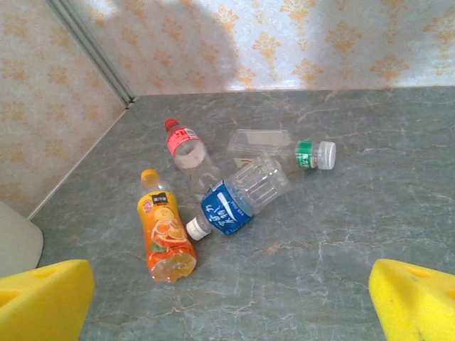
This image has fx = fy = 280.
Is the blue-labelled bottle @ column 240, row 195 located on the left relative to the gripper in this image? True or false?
false
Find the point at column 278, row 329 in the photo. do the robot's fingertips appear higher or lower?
higher
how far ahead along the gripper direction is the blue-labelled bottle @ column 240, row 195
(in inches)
~10 in
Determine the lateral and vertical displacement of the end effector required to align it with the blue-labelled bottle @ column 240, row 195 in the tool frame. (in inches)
right: 1 in, then down: 5 in
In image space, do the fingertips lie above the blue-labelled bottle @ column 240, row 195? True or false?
false
